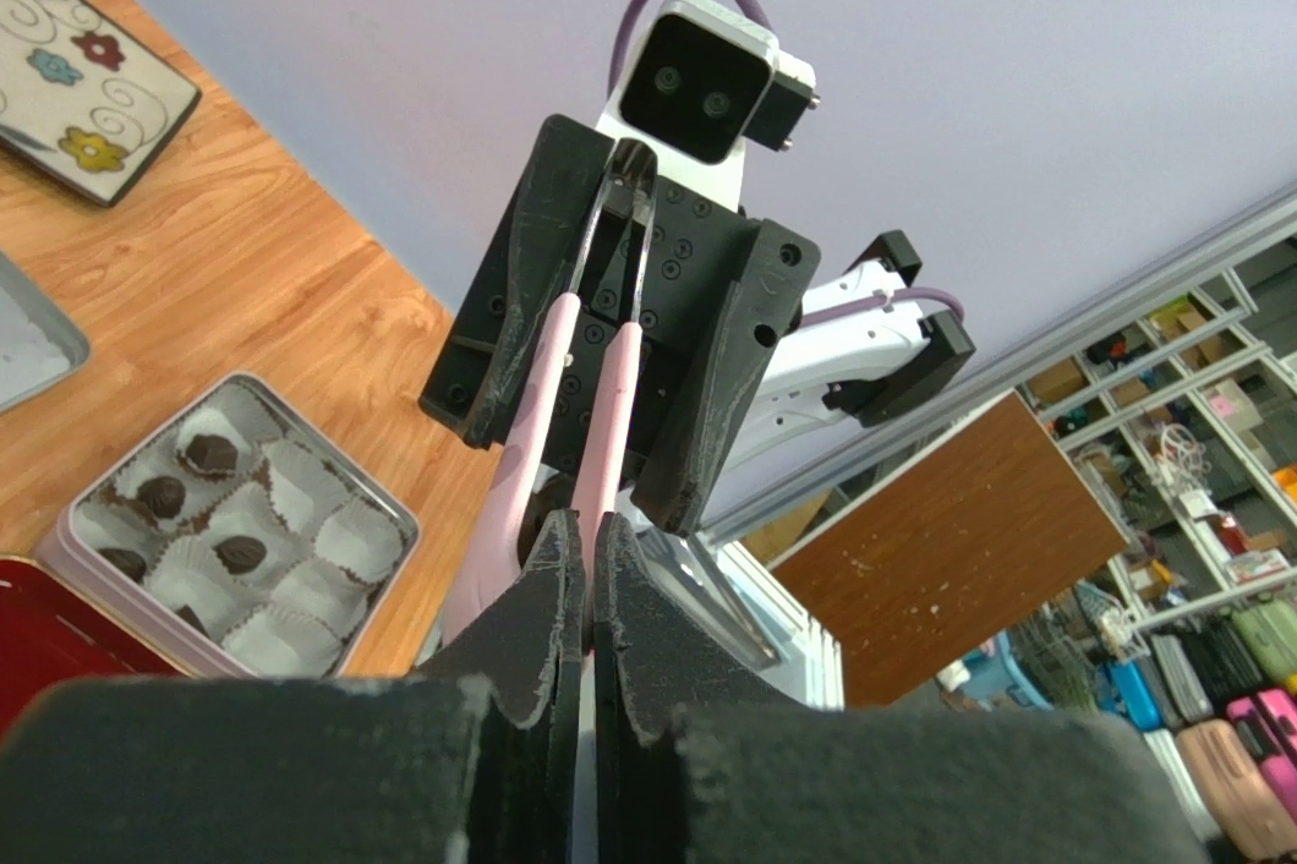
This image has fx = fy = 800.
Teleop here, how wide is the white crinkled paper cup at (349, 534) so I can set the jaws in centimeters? 5.9
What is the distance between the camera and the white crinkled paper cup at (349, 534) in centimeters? 58.4
